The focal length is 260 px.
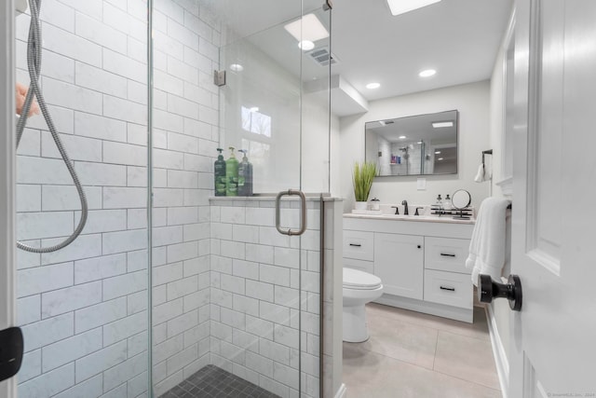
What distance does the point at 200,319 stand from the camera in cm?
165

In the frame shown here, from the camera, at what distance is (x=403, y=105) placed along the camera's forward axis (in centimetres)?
317

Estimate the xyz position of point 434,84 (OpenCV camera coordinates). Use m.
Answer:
(1.50, -1.26, 2.88)

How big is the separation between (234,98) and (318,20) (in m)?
0.77

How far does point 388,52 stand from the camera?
2.29 meters

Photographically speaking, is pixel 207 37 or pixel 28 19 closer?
pixel 28 19

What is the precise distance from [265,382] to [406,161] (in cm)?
269

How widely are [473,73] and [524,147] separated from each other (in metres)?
2.71

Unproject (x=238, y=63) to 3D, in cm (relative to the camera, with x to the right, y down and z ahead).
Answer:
(-41, -95, 184)

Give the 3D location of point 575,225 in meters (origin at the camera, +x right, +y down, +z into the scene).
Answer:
(0.33, 0.03, 0.32)

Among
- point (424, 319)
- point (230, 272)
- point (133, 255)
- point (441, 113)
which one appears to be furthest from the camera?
point (441, 113)

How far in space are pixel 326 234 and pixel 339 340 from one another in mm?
572

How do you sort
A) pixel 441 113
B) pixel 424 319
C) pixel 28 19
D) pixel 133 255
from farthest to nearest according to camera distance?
1. pixel 441 113
2. pixel 424 319
3. pixel 133 255
4. pixel 28 19

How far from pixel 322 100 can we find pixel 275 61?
1.52 ft

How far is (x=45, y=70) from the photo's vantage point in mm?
1039

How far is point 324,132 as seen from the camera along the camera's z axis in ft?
6.83

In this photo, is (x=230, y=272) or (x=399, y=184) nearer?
(x=230, y=272)

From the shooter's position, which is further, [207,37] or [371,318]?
[371,318]

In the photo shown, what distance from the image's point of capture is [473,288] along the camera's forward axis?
2.35 meters

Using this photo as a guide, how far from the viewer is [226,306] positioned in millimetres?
1632

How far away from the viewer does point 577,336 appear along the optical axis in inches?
11.7

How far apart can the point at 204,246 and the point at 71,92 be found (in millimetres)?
1012

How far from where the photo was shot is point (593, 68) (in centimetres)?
28
